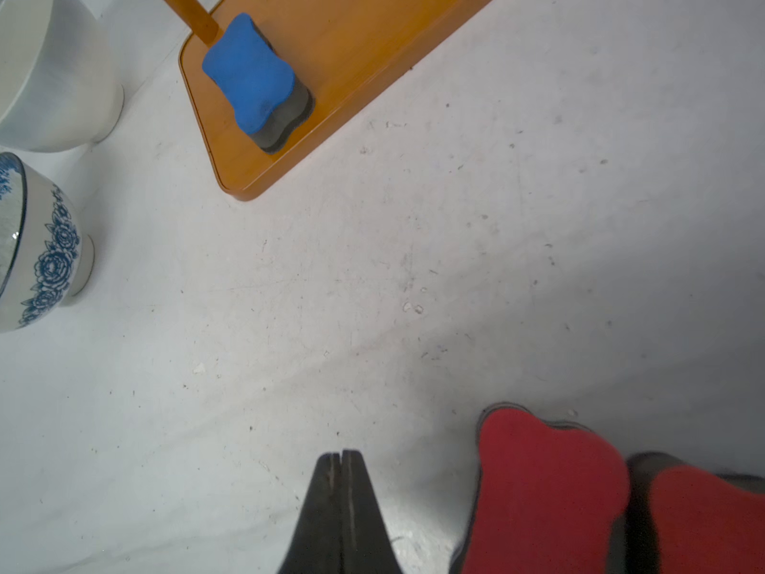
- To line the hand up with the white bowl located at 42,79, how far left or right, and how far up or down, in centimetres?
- 19.5cm to the left, then 10.8cm up.
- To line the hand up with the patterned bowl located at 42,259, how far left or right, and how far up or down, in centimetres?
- 18.9cm to the left, then 1.3cm up.
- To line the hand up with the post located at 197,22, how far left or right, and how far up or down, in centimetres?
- 9.5cm to the left, then 13.9cm up.
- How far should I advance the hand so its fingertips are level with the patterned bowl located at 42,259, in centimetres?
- Around 12.4cm.
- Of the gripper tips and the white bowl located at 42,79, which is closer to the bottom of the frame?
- The gripper tips.
